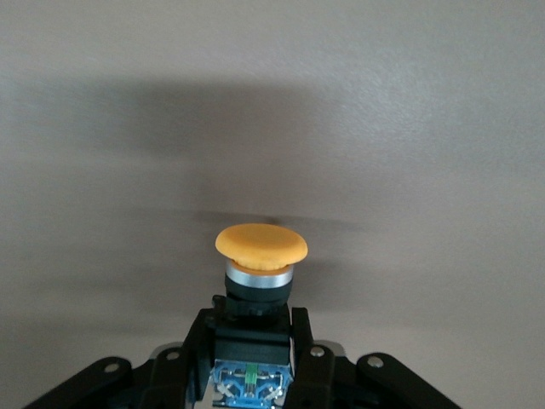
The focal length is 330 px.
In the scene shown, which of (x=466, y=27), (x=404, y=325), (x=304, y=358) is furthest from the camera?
(x=404, y=325)

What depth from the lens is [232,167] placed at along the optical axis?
0.161 m

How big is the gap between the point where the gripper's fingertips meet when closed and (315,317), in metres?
0.039

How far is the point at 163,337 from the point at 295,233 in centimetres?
10.6

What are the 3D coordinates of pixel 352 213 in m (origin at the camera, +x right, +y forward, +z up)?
(0.039, 0.166, -0.004)

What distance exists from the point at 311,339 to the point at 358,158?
8.5 centimetres

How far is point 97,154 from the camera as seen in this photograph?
160mm

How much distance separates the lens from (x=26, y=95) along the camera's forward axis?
0.153m

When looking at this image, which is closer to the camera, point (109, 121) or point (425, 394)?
point (425, 394)

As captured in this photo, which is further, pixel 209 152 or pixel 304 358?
pixel 209 152

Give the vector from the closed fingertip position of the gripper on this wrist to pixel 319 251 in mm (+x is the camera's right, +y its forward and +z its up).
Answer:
(34, 9, 36)

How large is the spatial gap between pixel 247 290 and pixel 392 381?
0.060 meters

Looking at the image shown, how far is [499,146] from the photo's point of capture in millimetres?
156

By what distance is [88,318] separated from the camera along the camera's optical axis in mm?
187

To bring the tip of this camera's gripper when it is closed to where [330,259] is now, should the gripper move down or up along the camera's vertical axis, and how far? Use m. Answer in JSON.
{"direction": "up", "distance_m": 0.032}

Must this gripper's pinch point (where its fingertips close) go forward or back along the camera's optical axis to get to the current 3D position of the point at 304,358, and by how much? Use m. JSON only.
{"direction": "back", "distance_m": 0.051}

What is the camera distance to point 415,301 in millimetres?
180

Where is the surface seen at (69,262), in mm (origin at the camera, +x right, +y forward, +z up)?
(-111, 177, -31)

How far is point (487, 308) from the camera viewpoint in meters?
0.180

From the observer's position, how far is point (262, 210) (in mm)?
167

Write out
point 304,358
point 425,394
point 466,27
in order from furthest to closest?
point 466,27 → point 304,358 → point 425,394

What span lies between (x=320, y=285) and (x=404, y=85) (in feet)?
0.352

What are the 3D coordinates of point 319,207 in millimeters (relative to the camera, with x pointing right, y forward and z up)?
(23, 166, -1)

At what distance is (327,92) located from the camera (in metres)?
0.151

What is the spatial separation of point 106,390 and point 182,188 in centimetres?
9.2

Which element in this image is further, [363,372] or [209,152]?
[209,152]

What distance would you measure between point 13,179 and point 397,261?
0.201 metres
